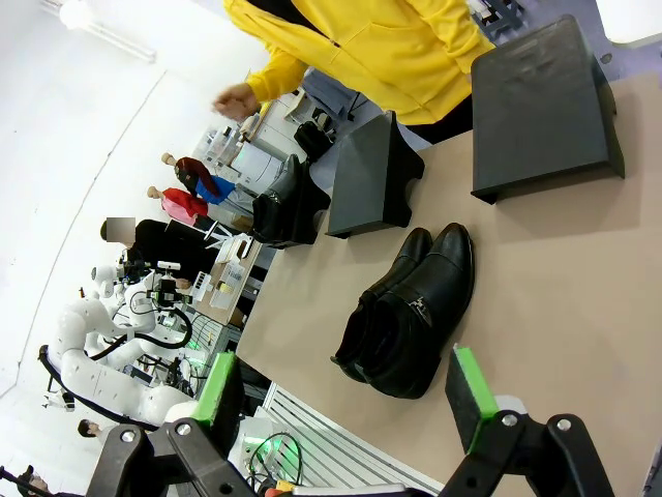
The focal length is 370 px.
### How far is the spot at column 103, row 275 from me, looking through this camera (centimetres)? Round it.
It's 170 cm away.

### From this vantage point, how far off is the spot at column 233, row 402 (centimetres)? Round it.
12 cm.

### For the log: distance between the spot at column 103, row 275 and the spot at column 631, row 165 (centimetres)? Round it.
It comes to 207 cm.

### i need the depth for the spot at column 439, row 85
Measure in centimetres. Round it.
78 cm.

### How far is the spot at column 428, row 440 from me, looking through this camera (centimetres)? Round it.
I'd say 44 cm.

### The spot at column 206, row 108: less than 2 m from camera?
no

